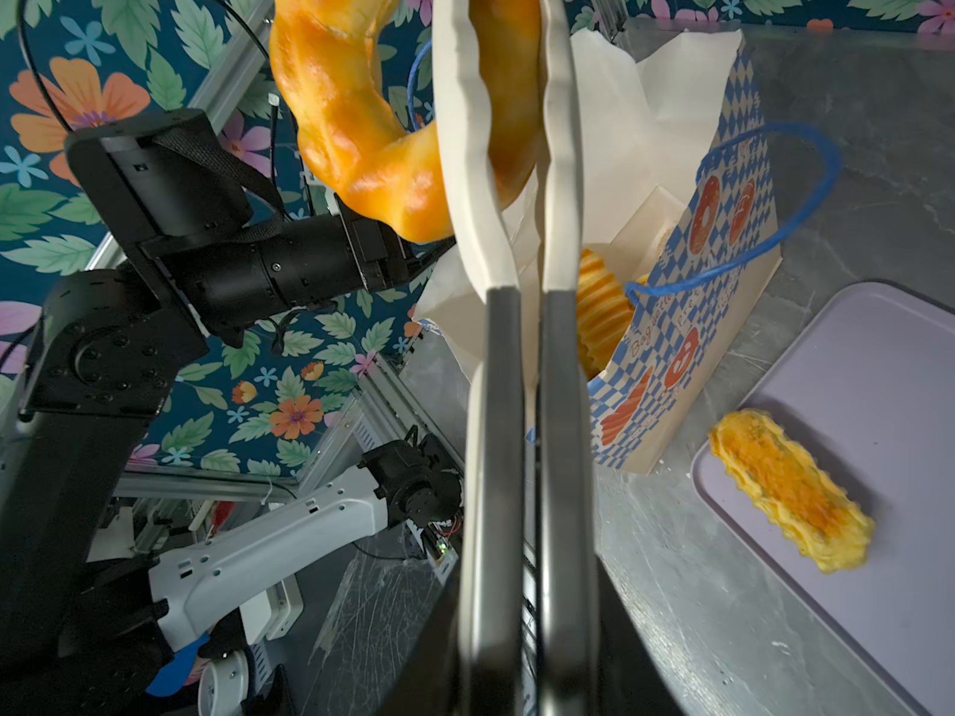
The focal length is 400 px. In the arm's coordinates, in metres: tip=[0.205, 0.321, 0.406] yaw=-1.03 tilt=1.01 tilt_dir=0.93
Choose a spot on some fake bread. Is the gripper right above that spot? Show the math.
Fake bread: at (771, 466)
Spot straight below the gripper: (725, 550)
Gap right in the picture ≈ 0.056 m
Gap up in the picture ≈ 0.066 m
Picture right, in the arm's axes = (cos(yaw), sin(yaw)) = (cos(-1.03), sin(-1.03)) = (0.515, -0.857)
Picture up, in the arm's axes = (-sin(yaw), cos(yaw)) = (0.857, 0.515)
Move = gap right * picture right + gap up * picture up = 0.056 * (0.515, -0.857) + 0.066 * (0.857, 0.515) = (0.085, -0.014) m
Goal = tip + move = (0.205, 0.321) + (0.085, -0.014) = (0.290, 0.307) m
Distance to move = sqrt(0.085^2 + (-0.014)^2) = 0.086 m
Lined up (within 0.02 m)? 0.086 >= 0.02, so no
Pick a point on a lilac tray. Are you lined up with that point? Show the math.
Lilac tray: at (930, 411)
Spot straight below the gripper: (725, 550)
Gap right in the picture ≈ 0.187 m
Gap up in the picture ≈ 0.104 m
Picture right, in the arm's axes = (cos(yaw), sin(yaw)) = (cos(-1.03), sin(-1.03)) = (0.515, -0.857)
Picture up, in the arm's axes = (-sin(yaw), cos(yaw)) = (0.857, 0.515)
Move = gap right * picture right + gap up * picture up = 0.187 * (0.515, -0.857) + 0.104 * (0.857, 0.515) = (0.185, -0.107) m
Goal = tip + move = (0.205, 0.321) + (0.185, -0.107) = (0.390, 0.214) m
Distance to move = sqrt(0.185^2 + (-0.107)^2) = 0.214 m
Lined up (within 0.02 m)? 0.214 >= 0.02, so no
